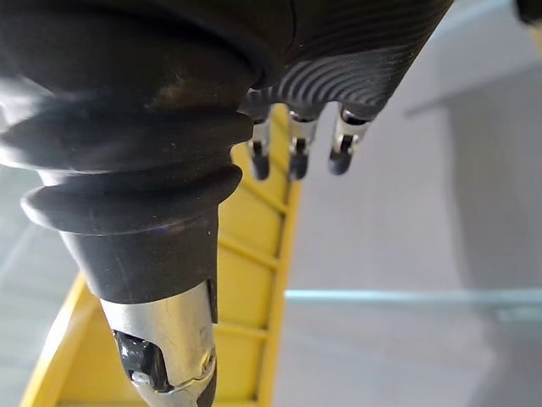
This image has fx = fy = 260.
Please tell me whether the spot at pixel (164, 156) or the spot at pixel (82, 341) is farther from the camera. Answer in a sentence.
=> Checking the spot at pixel (164, 156) against the spot at pixel (82, 341), the farther from the camera turns out to be the spot at pixel (82, 341).
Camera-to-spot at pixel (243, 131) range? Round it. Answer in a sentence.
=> The spot at pixel (243, 131) is at a depth of 7 cm.
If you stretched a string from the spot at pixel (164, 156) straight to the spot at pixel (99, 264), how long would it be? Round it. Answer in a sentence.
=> Between the spot at pixel (164, 156) and the spot at pixel (99, 264), the distance is 4 cm.
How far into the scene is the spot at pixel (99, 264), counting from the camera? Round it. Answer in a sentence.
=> From the viewpoint of this photo, the spot at pixel (99, 264) is 7 cm away.
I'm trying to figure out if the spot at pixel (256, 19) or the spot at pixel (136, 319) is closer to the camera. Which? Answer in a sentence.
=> Checking the spot at pixel (256, 19) against the spot at pixel (136, 319), the one with less depth is the spot at pixel (256, 19).
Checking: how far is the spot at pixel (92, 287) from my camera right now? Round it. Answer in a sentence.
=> Seen from the camera, the spot at pixel (92, 287) lies at a depth of 7 cm.
